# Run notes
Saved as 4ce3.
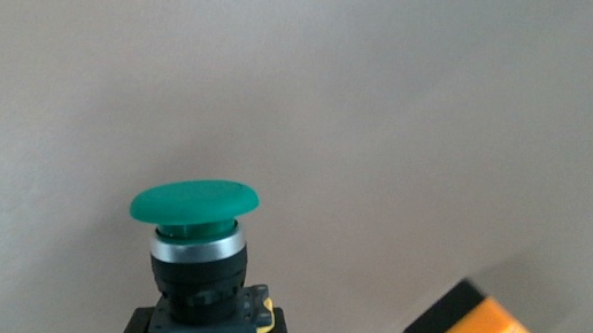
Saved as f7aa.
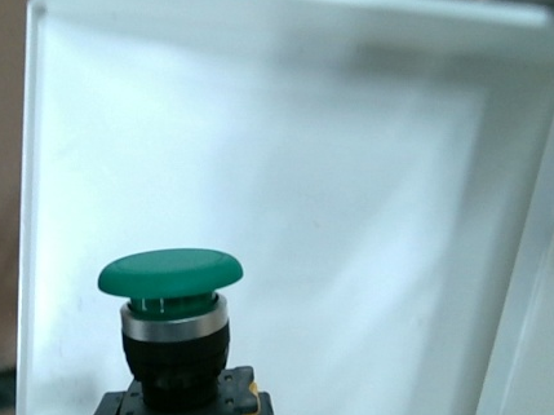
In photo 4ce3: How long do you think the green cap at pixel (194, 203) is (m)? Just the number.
0.036

